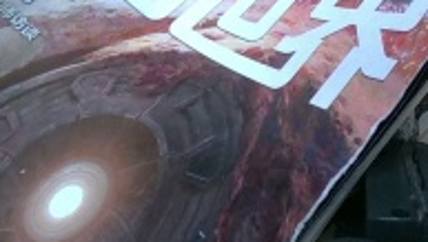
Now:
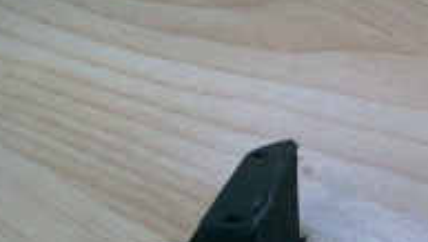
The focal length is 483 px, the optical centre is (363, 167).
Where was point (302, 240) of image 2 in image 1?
out of view
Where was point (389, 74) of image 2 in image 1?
out of view
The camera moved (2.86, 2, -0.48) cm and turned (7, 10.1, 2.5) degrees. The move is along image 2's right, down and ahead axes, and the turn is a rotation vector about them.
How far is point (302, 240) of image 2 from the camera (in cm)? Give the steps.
In image 1: out of view, so can't triangulate
Depth by eye ≈ 10.8 cm
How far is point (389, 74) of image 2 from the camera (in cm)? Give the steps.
In image 1: out of view, so can't triangulate
Depth by eye ≈ 13.6 cm
